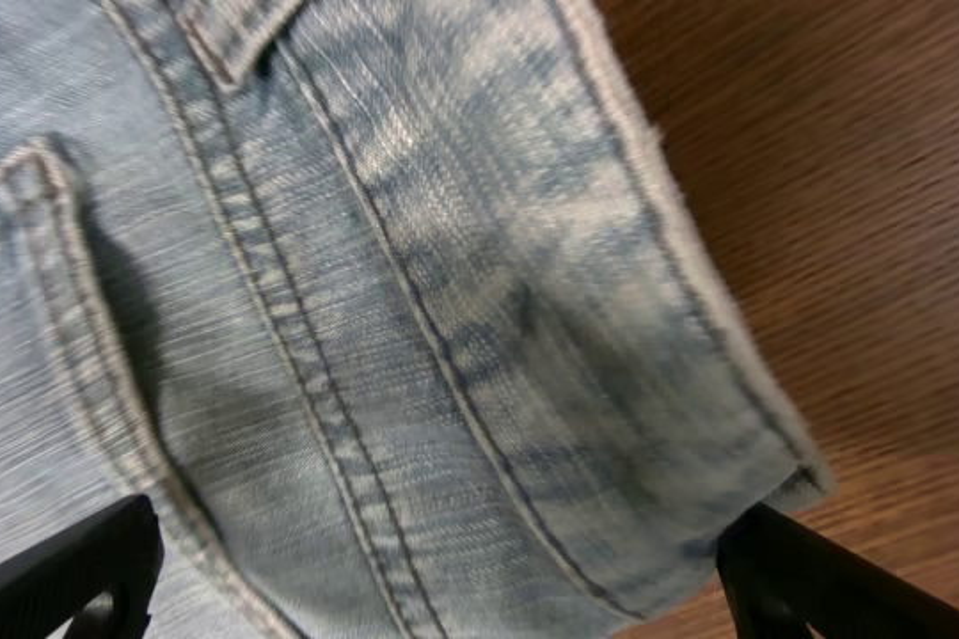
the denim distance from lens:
5.1 inches
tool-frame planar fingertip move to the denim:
1.3 inches to the left and 0.9 inches up
